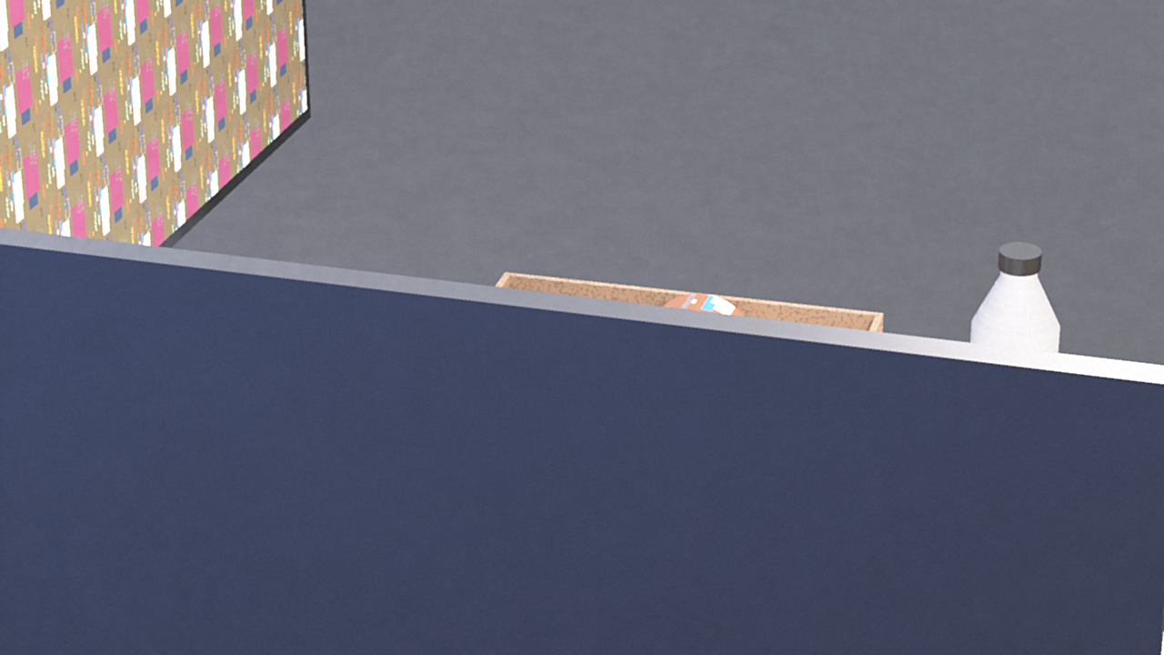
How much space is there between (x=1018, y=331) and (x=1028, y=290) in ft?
0.098

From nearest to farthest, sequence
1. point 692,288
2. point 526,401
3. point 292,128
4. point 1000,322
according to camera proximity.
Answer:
point 526,401, point 1000,322, point 292,128, point 692,288

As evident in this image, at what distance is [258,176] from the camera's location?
16.876 ft

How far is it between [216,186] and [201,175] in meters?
0.034

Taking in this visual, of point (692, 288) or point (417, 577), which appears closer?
point (417, 577)

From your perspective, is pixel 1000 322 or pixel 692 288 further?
pixel 692 288

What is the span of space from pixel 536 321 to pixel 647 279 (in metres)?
3.186

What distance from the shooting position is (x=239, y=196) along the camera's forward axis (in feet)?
16.610

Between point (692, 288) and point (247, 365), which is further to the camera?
point (692, 288)

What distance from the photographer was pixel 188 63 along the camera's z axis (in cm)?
227.5

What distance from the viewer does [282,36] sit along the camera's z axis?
2.445 meters

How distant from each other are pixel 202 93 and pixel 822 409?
34.98 inches

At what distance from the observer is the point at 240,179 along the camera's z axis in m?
2.401

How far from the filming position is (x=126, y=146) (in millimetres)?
2189

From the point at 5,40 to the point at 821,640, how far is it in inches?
28.59

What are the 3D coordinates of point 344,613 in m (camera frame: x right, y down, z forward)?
(-0.133, 0.160, 1.690)

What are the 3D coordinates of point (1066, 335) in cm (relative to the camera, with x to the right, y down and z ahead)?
(73.4, 1.2, 457.4)

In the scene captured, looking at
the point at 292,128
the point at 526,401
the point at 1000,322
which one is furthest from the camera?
the point at 292,128

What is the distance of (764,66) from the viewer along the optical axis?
18.397 feet

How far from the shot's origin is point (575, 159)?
5.205 m

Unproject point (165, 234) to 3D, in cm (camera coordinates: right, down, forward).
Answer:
(-31.4, -7.0, 227.6)

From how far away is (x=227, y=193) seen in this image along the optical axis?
7.809ft

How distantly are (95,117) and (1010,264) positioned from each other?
2.140ft
